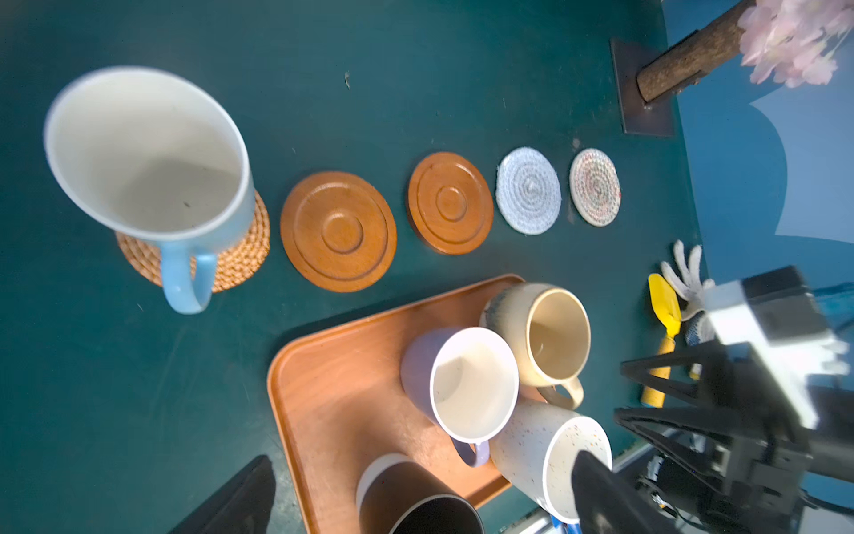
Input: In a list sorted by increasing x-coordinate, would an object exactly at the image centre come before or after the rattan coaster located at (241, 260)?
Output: After
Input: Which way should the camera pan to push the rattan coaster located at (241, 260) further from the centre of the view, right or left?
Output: Right
